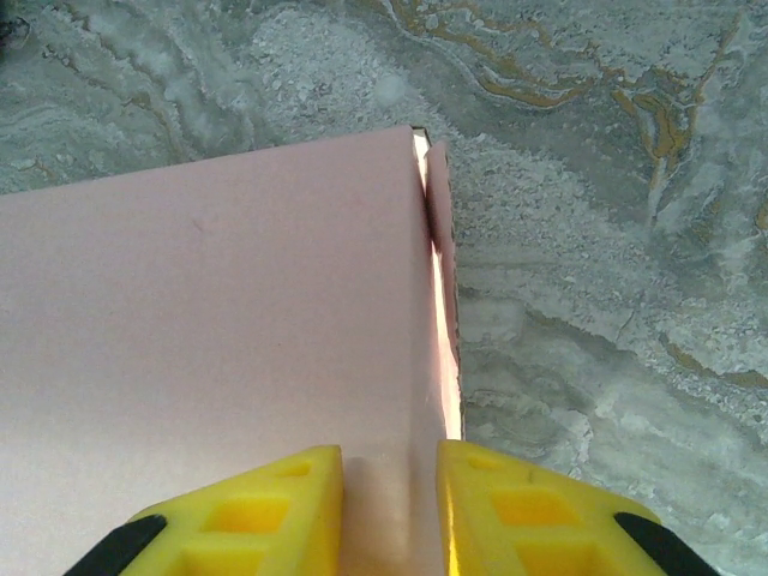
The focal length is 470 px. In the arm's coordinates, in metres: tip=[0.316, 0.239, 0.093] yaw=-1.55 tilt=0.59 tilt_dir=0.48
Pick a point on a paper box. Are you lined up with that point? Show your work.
Paper box: pixel (211, 318)
Where the gripper would land: (393, 463)
Gap right in the picture: about -0.050 m
Gap up in the picture: about 0.030 m
Picture right, in the arm's axes = (cos(yaw), sin(yaw)) = (cos(-1.55), sin(-1.55)) = (0.021, -1.000)
Picture up, in the arm's axes = (-sin(yaw), cos(yaw)) = (1.000, 0.021)
Move = gap right * picture right + gap up * picture up = -0.050 * (0.021, -1.000) + 0.030 * (1.000, 0.021) = (0.029, 0.051) m
Target = tip + move = (0.316, 0.239) + (0.029, 0.051) = (0.345, 0.290) m
Length of the move = sqrt(0.029^2 + 0.051^2) = 0.059 m
Lined up (within 0.02 m)? 0.059 >= 0.02, so no
